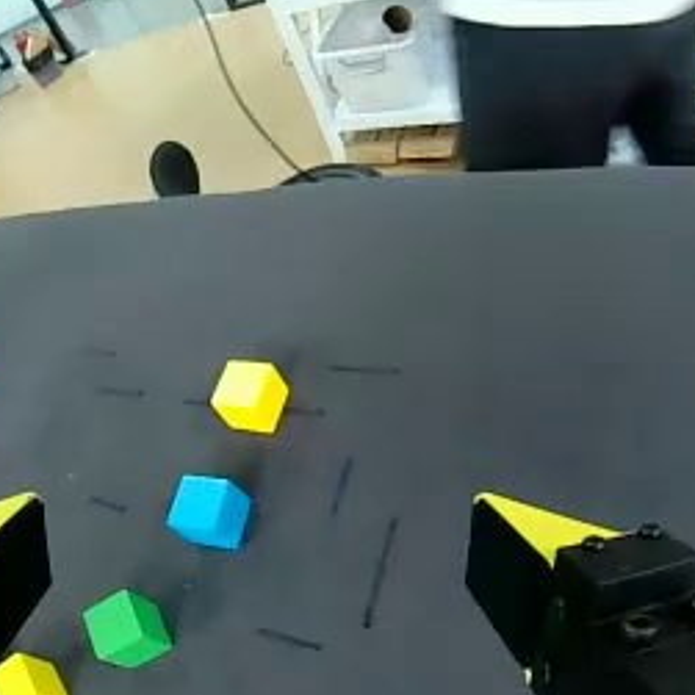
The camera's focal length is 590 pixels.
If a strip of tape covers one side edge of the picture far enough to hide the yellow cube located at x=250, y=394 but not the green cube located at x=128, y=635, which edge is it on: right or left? right
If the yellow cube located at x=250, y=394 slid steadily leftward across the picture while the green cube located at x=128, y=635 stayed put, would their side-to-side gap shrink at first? yes
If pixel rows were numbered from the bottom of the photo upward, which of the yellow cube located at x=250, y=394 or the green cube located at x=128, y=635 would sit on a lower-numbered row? the green cube
